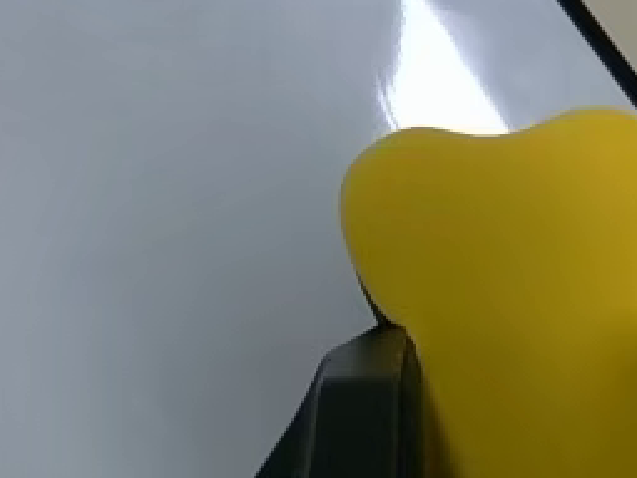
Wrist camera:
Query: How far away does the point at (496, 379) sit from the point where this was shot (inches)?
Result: 3.7 in
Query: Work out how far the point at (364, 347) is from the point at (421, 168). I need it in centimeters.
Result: 2.0 cm
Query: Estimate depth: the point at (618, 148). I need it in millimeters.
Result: 97 mm
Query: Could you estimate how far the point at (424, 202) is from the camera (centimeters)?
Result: 9.9 cm
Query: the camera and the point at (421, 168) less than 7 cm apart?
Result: no
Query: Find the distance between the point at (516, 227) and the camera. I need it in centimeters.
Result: 9.6 cm
